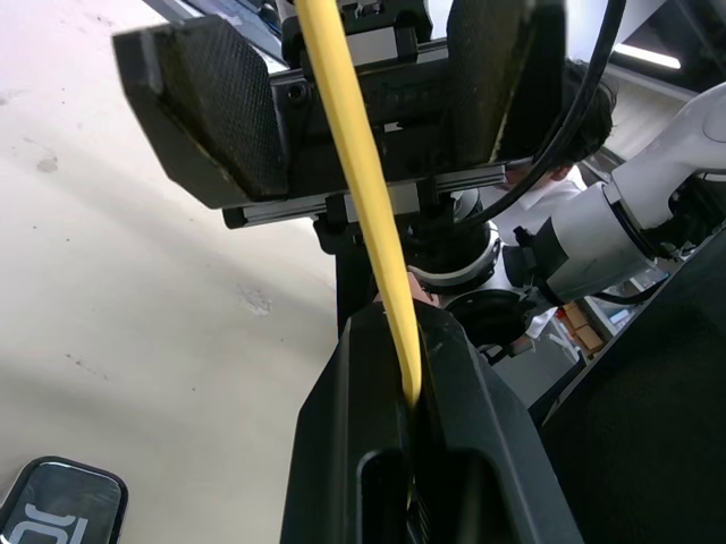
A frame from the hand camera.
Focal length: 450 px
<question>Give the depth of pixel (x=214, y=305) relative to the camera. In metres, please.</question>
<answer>0.245 metres</answer>
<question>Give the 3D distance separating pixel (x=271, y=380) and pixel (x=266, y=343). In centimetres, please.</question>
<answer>2.4 centimetres</answer>
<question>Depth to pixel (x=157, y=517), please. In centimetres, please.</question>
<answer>15.5 centimetres</answer>
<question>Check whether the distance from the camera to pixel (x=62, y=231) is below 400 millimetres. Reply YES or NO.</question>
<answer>YES</answer>
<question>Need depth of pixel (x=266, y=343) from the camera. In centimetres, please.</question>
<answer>25.2 centimetres</answer>
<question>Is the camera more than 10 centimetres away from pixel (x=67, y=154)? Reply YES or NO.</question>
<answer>YES</answer>
